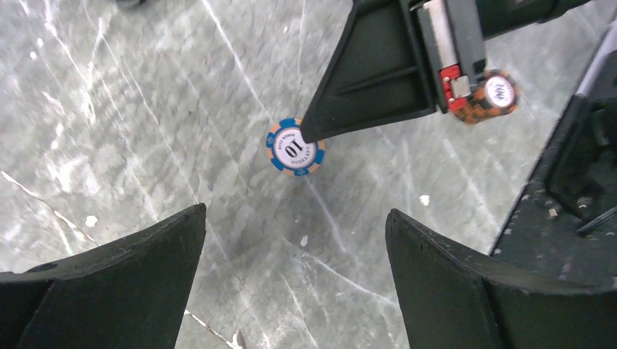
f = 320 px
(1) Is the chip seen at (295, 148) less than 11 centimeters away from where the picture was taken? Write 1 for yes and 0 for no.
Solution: 0
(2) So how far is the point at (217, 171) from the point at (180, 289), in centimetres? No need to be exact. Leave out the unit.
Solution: 12
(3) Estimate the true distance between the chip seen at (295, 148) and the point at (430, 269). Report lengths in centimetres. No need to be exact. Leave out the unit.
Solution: 13
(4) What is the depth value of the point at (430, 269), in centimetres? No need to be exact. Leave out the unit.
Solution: 9
